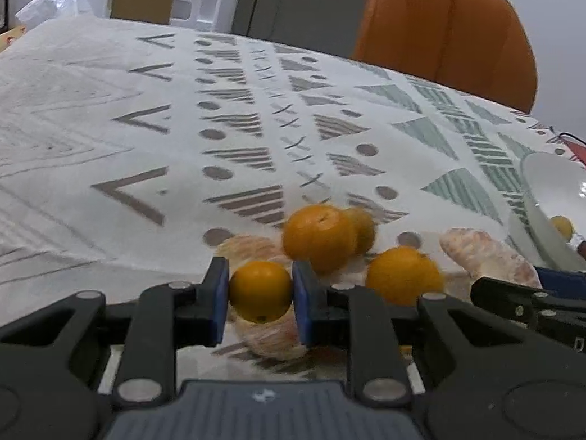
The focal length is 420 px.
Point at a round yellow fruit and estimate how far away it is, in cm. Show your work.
Location: (362, 220)
Endpoints: (356, 207), (368, 249)
Apparent size = √((368 − 356)² + (249 − 207)²) = 44 px
Physical size ≈ 2.6 cm
Depth = focal length × physical size / apparent size = 420 × 2.6 / 44 = 24.8 cm
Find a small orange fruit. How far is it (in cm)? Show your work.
Location: (318, 233)
Endpoints: (289, 218), (352, 255)
Apparent size = √((352 − 289)² + (255 − 218)²) = 73 px
Physical size ≈ 3.9 cm
Depth = focal length × physical size / apparent size = 420 × 3.9 / 73 = 22.4 cm
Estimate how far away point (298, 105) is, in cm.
36.0
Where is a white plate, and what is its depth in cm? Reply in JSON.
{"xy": [559, 185], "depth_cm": 35.0}
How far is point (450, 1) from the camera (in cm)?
76.3
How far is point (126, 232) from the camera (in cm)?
21.1
